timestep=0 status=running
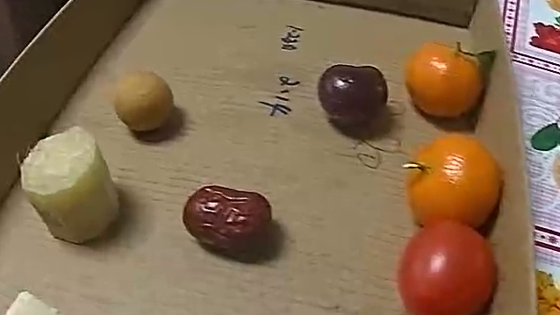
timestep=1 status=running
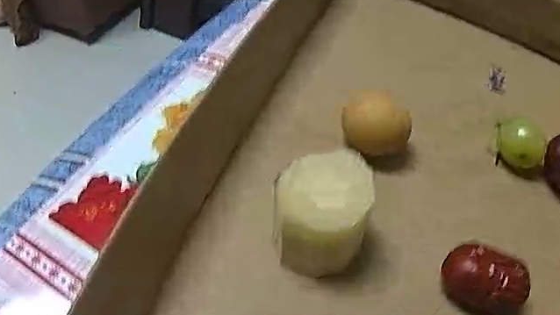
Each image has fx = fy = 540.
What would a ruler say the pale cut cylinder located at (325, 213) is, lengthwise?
About 0.042 metres, I think.
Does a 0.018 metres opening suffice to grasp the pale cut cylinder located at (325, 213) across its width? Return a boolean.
False
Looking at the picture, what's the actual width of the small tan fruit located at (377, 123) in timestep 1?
0.027 metres
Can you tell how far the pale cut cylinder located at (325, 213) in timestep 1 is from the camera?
Roughly 0.162 metres.
